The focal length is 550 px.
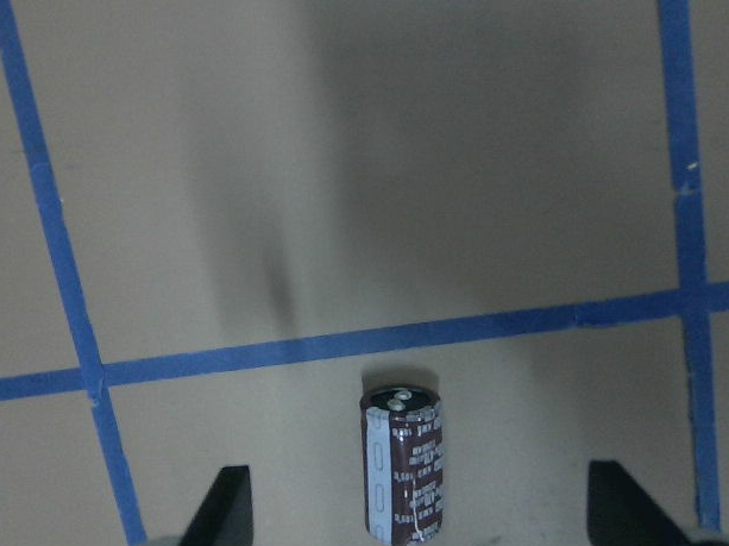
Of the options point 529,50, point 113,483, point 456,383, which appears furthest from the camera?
point 113,483

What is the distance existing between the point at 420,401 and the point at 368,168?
8.9 centimetres

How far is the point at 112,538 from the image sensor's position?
0.246m

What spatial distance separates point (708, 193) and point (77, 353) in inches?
9.95

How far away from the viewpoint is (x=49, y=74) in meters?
0.212

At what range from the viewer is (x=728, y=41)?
18.5 cm

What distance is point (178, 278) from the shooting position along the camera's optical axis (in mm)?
221

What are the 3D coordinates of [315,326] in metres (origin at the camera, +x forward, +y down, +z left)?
(0.219, 0.021, 0.019)

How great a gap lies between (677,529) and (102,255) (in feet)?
0.693

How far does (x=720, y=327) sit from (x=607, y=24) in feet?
0.386

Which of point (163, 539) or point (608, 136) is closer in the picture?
point (608, 136)

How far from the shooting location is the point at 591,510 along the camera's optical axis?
0.143m

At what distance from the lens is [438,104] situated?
0.199 m

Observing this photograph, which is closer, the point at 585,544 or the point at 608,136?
the point at 608,136

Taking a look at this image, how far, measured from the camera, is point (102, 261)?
22.3cm

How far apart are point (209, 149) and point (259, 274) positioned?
0.168 ft

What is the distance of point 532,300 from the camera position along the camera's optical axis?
0.681ft

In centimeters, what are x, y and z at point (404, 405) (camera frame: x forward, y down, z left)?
(19.8, 4.8, -1.5)

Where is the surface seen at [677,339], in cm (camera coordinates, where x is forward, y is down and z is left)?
(20.4, 2.5, -11.7)

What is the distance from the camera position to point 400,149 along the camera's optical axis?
0.203 m

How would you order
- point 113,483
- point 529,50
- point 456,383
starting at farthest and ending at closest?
point 113,483 → point 456,383 → point 529,50

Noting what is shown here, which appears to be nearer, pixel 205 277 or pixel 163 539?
pixel 205 277

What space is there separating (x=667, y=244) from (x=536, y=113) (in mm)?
68
